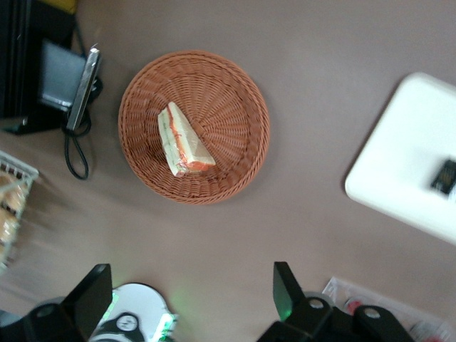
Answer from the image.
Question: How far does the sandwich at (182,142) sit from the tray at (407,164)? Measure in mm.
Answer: Just about 455 mm.

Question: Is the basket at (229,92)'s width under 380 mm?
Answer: yes

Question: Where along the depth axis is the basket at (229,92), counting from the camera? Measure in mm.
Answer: That's 551 mm.

